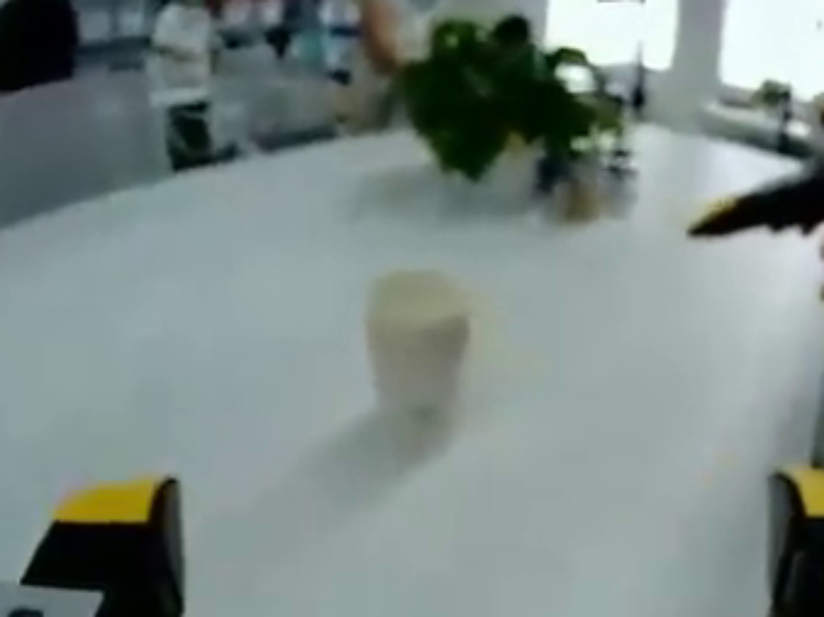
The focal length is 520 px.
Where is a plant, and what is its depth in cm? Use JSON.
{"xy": [488, 93], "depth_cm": 71.6}
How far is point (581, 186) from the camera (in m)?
0.81
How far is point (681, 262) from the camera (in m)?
0.69
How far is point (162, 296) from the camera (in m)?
0.54
